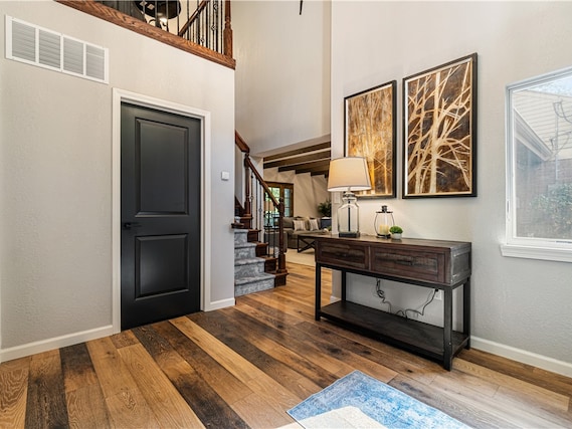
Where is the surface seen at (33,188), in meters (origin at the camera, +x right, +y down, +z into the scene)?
(-1.90, -0.20, 2.27)

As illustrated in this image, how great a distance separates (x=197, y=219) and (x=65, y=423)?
1908 millimetres

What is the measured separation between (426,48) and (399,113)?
56cm

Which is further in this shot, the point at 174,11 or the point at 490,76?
the point at 174,11

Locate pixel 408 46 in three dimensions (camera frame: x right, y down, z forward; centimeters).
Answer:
(113, -154, 262)

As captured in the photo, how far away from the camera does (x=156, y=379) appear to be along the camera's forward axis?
190 centimetres

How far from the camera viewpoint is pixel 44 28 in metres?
2.31

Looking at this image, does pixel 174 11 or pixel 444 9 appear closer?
pixel 444 9

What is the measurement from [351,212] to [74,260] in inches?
99.6

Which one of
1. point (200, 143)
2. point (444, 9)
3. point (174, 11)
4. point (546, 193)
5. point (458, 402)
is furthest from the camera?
point (174, 11)

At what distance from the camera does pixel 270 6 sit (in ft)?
16.6

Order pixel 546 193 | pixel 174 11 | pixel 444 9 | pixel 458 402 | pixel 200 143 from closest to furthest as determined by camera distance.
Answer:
pixel 458 402 < pixel 546 193 < pixel 444 9 < pixel 200 143 < pixel 174 11

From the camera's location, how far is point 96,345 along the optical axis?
2.40 m

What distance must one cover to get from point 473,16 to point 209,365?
3.29 meters

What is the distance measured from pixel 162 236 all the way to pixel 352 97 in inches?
95.8

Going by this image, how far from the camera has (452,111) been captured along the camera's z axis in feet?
7.56

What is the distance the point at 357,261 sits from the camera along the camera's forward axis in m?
2.45

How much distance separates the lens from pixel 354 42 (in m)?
3.10

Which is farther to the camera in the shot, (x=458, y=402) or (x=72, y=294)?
(x=72, y=294)

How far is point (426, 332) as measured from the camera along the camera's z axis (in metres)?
2.30

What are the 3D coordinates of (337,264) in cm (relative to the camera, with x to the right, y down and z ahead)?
(47, 46, 263)

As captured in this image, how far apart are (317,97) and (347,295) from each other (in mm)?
2718

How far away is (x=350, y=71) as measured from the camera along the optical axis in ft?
10.3
